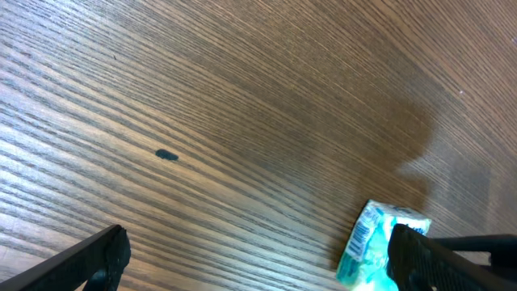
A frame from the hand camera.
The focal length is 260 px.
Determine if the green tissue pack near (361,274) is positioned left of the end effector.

no

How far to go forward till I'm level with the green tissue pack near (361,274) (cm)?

6.2 cm forward.

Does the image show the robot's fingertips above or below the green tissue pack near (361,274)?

Above.

